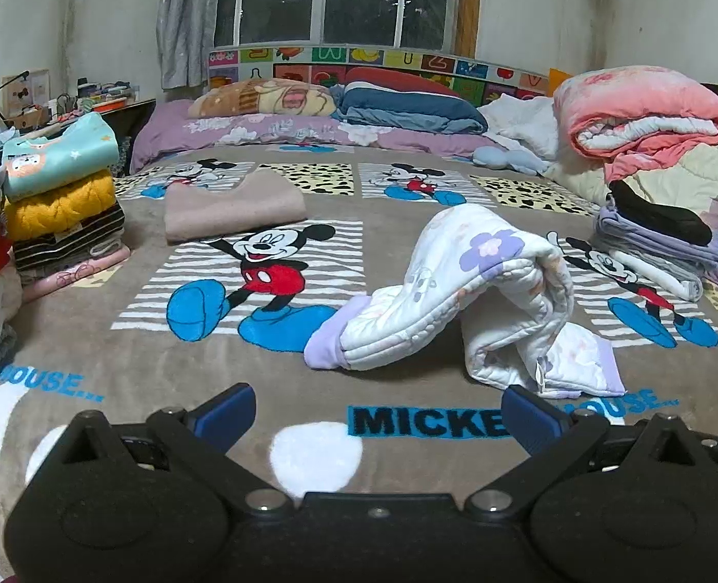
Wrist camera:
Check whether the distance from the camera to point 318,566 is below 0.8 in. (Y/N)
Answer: N
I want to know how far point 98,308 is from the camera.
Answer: 16.0 in
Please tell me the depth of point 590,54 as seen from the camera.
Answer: 58.7 in
